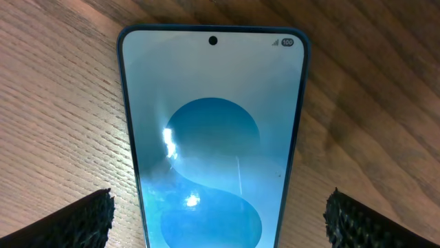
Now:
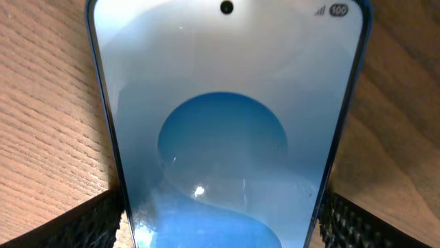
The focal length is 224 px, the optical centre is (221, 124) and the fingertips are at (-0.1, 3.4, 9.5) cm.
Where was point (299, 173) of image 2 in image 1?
[269, 158]
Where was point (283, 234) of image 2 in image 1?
[261, 209]
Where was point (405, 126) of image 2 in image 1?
[349, 122]
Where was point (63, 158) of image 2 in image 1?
[89, 151]
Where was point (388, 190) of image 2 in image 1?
[342, 174]
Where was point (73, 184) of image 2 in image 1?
[95, 172]
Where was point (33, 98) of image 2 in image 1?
[70, 103]
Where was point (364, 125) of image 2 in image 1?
[318, 122]
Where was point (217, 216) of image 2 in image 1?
[209, 195]
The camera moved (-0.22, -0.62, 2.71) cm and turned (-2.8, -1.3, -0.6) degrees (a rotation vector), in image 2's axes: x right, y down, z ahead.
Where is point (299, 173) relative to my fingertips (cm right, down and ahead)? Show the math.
Match in image 1: (269, 158)
Lens distortion: small
Without the rotation = (269, 158) rotated by (2.8, 1.3, 0.6) degrees = (274, 148)
Parallax in x = 274 - 299 = -25 px
Pixels from centre = 274 - 221 = 53 px
Depth = (focal length · move right - pixels from centre · move ahead) / parallax = (224 · (-0.22) - 53 · 2.71) / (-25) = (-49.28 - 143.63) / (-25) = -192.91 / (-25) = 7.7 cm
Right of the camera = (x - centre x) · depth / focal length = (299 - 221) · 7.7 / 224 = 2.7 cm
Down from the camera = (y - centre y) · depth / focal length = (173 - 124) · 7.7 / 224 = 1.7 cm
From the fingertips = (right, down, depth) - fingertips = (2.7, 1.7, 7.7) - (-0.1, 3.4, 9.5) = (2.8, -1.7, -1.8) cm
Between the fingers? no
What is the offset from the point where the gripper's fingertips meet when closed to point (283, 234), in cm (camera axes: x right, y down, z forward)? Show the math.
Match in image 1: (261, 209)
Lens distortion: small
Without the rotation = (261, 209) rotated by (2.8, 1.3, 0.6) degrees = (265, 197)
Parallax in y = 197 - 234 = -37 px
Pixels from centre = 197 - 124 = 73 px
Depth = (focal length · move down - pixels from centre · move ahead) / parallax = (224 · (-0.62) - 73 · 2.71) / (-37) = (-138.88 - 197.83) / (-37) = -336.71 / (-37) = 9.1 cm
Right of the camera = (x - centre x) · depth / focal length = (283 - 221) · 9.1 / 224 = 2.5 cm
Down from the camera = (y - centre y) · depth / focal length = (234 - 124) · 9.1 / 224 = 4.5 cm
From the fingertips = (right, down, depth) - fingertips = (2.5, 4.5, 9.1) - (-0.1, 3.4, 9.5) = (2.6, 1.1, -0.4) cm
Between the fingers? maybe
